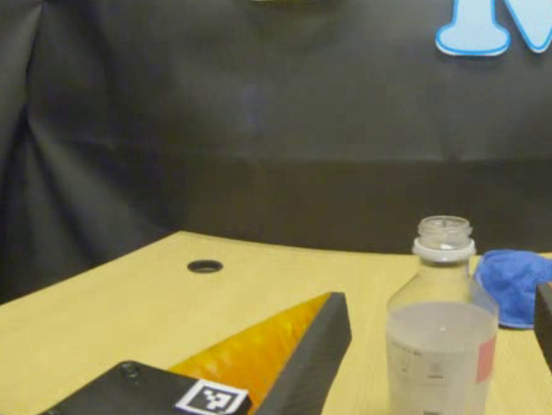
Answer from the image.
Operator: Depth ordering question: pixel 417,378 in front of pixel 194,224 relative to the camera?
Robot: Yes.
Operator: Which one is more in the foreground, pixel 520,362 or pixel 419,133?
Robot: Pixel 520,362.
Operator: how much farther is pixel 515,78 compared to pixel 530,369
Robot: 20.8 cm.
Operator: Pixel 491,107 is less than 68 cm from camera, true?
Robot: Yes.
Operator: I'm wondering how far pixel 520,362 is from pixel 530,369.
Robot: 1.6 cm.
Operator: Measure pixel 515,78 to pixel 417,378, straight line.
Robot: 54.8 cm.
